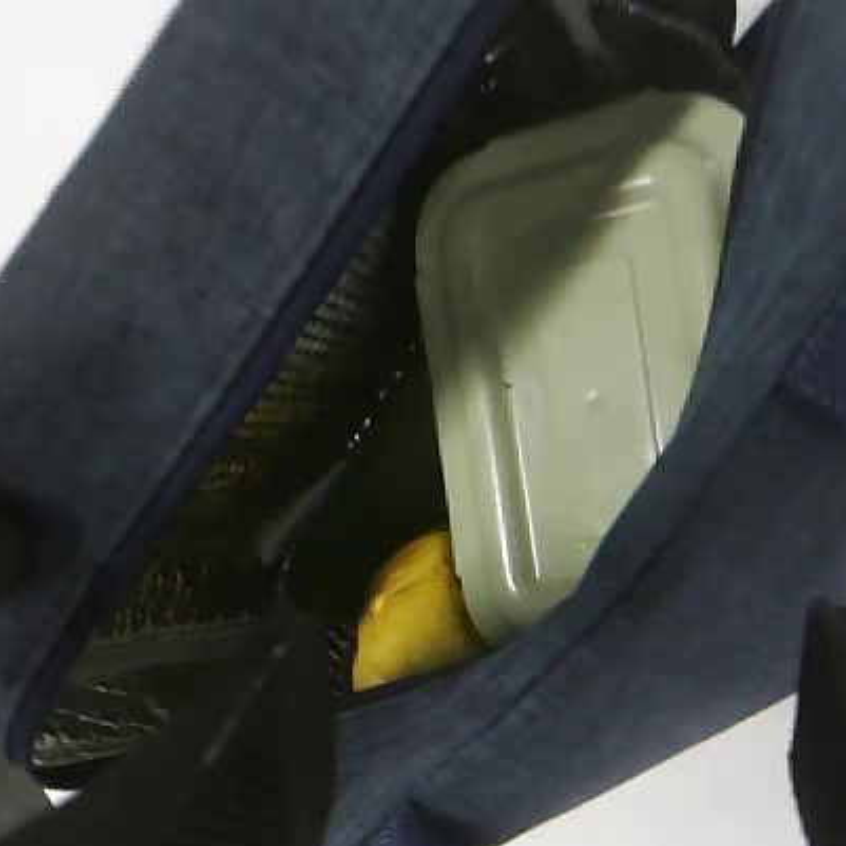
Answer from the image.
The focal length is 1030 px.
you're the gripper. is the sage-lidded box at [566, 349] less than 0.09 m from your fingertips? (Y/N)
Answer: N
